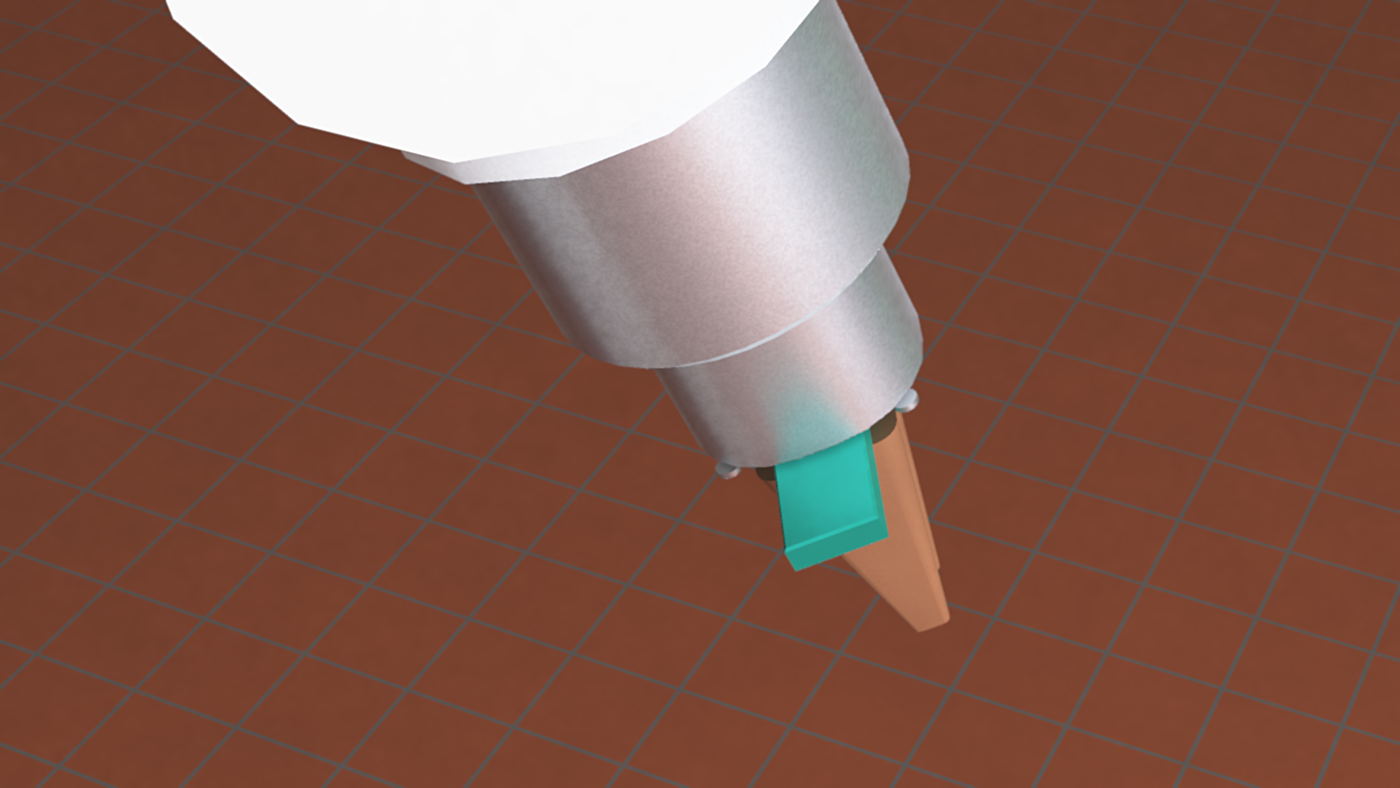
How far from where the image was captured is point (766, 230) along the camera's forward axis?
16.75 inches

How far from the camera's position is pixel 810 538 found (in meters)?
0.454

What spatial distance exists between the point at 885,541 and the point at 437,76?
0.542 feet

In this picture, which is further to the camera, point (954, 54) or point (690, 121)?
point (954, 54)

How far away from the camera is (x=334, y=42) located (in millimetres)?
359

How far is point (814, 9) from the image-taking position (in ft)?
1.390

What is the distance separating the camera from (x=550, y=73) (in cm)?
37.3

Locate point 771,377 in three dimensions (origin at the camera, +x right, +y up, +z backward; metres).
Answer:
(0.013, 0.003, -0.457)

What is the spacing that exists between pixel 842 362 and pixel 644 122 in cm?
7.7

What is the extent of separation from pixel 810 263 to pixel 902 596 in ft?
0.332

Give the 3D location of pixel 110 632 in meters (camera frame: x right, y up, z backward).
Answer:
(-0.243, -0.098, -1.061)

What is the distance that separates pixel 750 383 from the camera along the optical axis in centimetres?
45.8

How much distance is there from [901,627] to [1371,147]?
0.486 metres

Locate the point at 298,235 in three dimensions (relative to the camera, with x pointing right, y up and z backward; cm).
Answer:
(-20.4, 8.1, -131.2)

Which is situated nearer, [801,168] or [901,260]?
[801,168]

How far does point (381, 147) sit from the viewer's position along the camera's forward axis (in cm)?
138.4

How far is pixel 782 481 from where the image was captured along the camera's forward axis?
46.8 cm

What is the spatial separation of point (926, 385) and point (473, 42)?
0.854m

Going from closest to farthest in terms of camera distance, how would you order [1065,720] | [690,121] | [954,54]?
[690,121]
[1065,720]
[954,54]

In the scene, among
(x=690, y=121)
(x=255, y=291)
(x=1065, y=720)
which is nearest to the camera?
(x=690, y=121)

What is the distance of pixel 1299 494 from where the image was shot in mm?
1142

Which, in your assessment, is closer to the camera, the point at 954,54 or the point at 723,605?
the point at 723,605

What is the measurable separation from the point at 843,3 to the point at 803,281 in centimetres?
111.4
